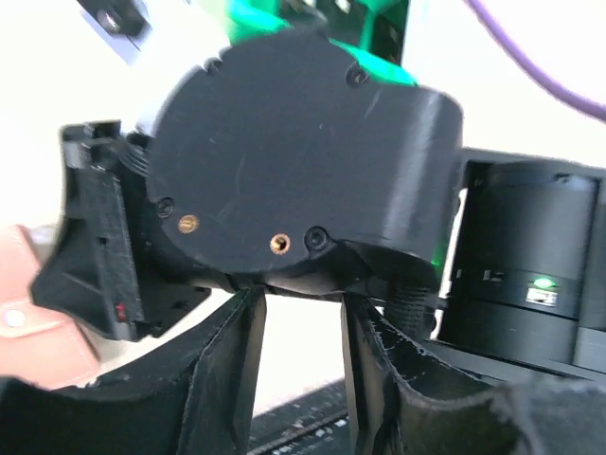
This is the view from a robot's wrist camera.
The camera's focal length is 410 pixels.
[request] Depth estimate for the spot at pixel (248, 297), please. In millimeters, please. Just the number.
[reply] 131
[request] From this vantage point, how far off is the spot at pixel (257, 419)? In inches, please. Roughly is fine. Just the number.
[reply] 13
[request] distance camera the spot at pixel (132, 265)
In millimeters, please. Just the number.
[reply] 178
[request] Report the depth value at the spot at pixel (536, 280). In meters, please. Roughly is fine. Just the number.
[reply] 0.13
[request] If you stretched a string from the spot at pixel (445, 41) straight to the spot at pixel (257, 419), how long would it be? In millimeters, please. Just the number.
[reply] 414
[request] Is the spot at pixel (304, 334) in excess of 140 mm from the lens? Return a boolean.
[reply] true
